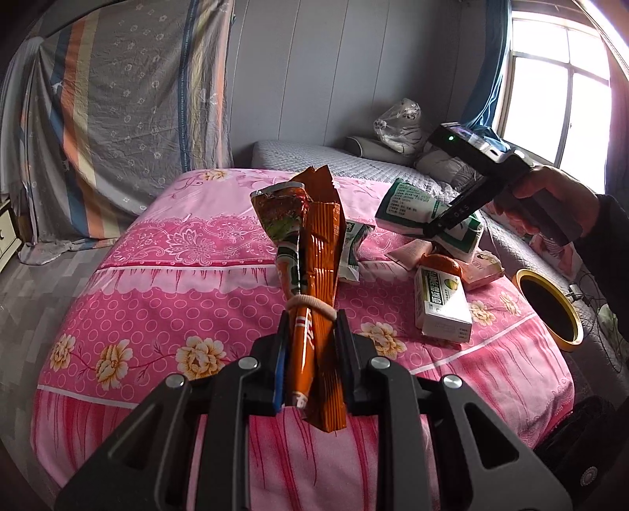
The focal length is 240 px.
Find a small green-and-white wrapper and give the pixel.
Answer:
(354, 252)

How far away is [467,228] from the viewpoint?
0.28 m

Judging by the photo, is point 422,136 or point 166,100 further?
point 422,136

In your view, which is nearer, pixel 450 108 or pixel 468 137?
pixel 468 137

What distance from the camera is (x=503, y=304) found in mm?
287

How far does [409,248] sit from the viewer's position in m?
0.38

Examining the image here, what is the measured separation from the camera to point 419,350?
0.22 meters

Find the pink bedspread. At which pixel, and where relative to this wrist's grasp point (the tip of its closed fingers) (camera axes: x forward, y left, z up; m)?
(158, 276), offset (0.121, 0.192, 0.009)

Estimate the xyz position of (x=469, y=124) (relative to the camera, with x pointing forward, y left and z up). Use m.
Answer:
(1.462, -1.278, 1.080)

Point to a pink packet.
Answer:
(478, 268)

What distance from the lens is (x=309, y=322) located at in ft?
0.33

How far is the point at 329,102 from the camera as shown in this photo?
5.672 feet

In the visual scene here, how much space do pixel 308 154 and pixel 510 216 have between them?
57.41 inches

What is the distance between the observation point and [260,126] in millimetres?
1697

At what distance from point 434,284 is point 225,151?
1456 millimetres

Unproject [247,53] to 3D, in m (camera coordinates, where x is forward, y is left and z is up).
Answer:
(1.289, 0.504, 1.522)

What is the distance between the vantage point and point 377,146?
1797 millimetres

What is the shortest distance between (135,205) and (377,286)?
5.046ft

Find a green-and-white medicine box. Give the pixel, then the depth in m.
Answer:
(444,306), 0.249 m

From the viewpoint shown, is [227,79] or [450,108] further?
[450,108]

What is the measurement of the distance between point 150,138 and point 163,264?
4.135 ft
